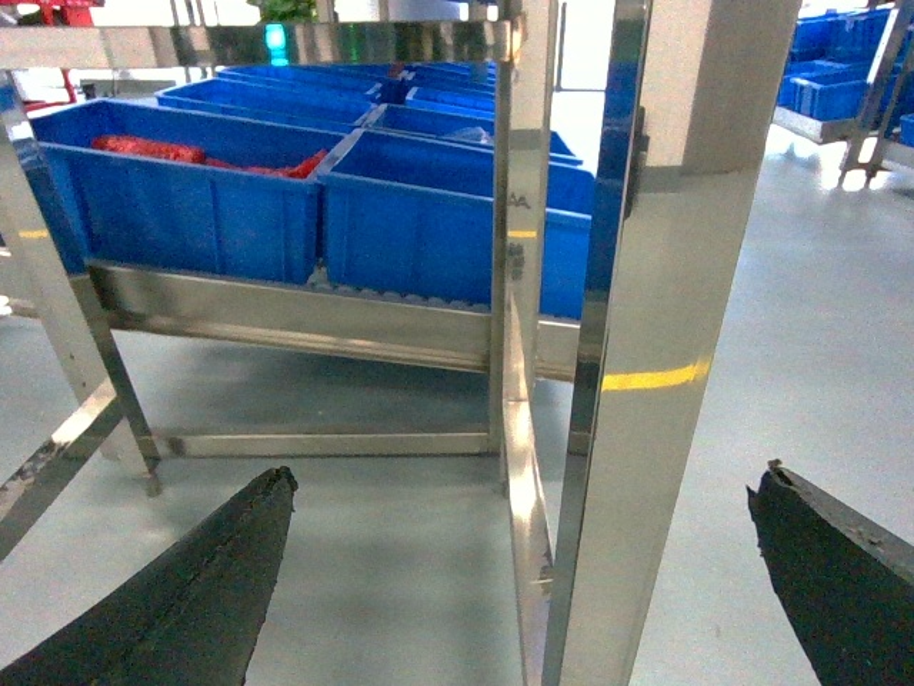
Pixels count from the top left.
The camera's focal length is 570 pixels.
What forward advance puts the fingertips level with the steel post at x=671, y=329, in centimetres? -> 8.6
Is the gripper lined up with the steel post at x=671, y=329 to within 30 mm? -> No
